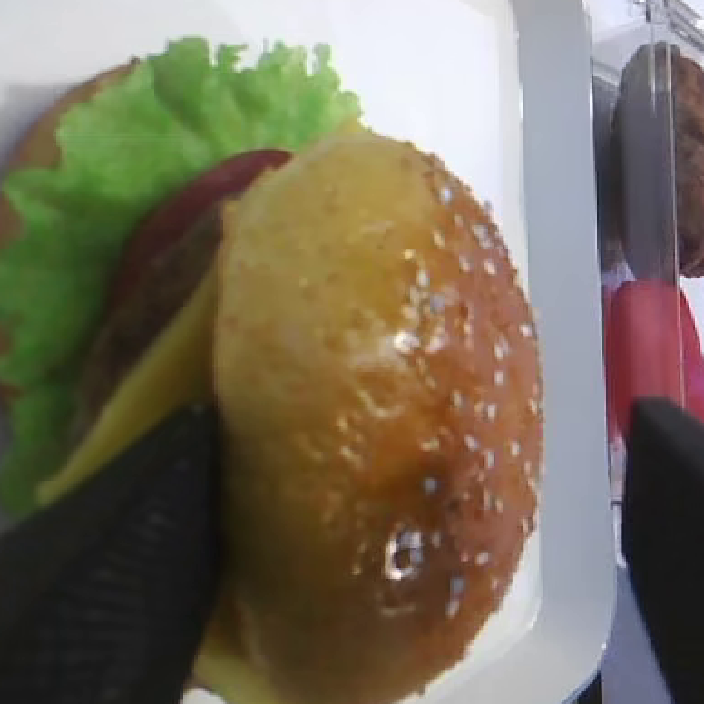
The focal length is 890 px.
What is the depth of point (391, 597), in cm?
10.4
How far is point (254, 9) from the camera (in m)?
0.208
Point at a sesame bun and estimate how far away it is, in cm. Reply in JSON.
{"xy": [376, 372], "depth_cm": 10.3}
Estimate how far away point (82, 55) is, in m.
0.169
